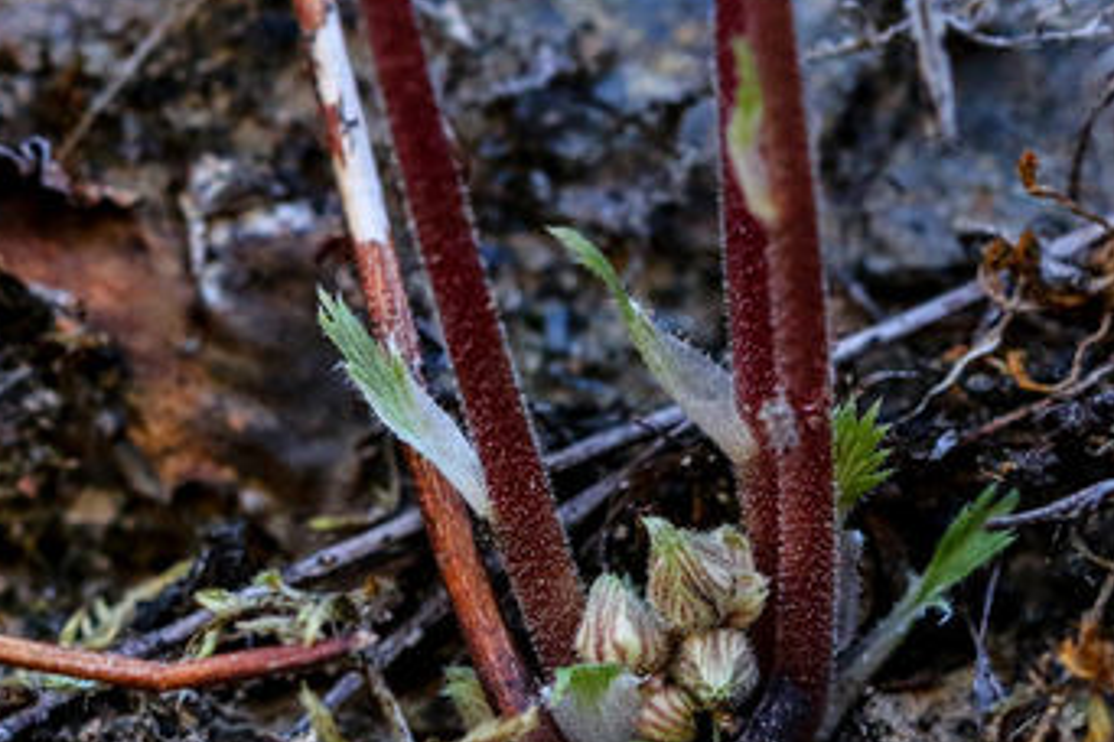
the narrow green leaflet @ (x=926, y=590) camera range (m): 0.110
max dimension of the small green sprout @ (x=672, y=359) (m): 0.015
